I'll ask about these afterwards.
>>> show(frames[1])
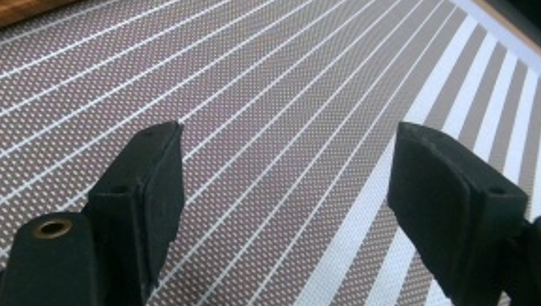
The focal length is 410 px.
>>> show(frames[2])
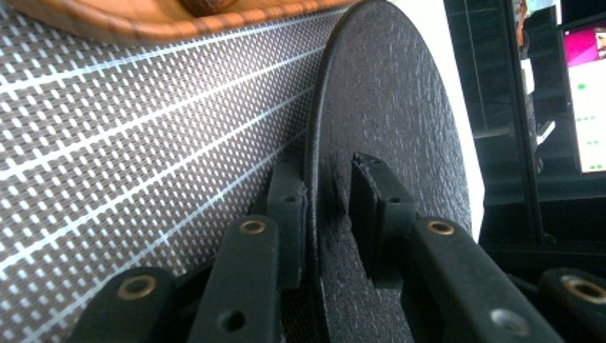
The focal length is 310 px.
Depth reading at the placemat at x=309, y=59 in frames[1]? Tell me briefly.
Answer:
22.1 cm.
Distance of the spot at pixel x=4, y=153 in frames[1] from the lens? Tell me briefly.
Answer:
Approximately 12.4 cm.
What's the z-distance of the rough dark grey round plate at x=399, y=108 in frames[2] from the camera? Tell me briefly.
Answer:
16.7 cm or so.
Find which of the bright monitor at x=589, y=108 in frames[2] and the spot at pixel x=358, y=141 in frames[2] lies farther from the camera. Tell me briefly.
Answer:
I'd go with the bright monitor at x=589, y=108 in frames[2].
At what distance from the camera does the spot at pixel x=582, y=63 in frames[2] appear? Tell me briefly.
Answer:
The camera is 125.6 cm from the spot at pixel x=582, y=63 in frames[2].
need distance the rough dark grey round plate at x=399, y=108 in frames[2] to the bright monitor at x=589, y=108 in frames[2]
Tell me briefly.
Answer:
Somewhere around 160.8 cm.
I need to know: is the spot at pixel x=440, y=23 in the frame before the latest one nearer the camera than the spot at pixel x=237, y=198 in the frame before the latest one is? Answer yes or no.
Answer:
No.
